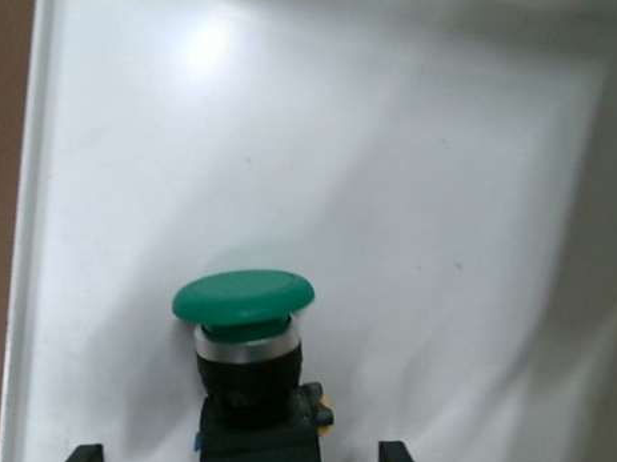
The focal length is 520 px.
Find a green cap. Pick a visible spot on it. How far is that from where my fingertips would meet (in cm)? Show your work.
Where the fingertips would meet: at (240, 456), depth ≈ 16.4 cm
Green cap: at (237, 305), depth ≈ 14.7 cm
Ahead = object depth - fingertip depth = 14.7 - 16.4 = -1.7 cm
Right of the fingertips ≈ 0.0 cm
Down from the fingertips ≈ -4.9 cm
Total distance = √(ahead² + right² + down²) = √((-1.7)² + 0.0² + (-4.9)²) = 5.2 cm
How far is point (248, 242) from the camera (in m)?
0.188
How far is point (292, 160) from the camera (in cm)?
18.4
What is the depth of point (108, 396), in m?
0.193
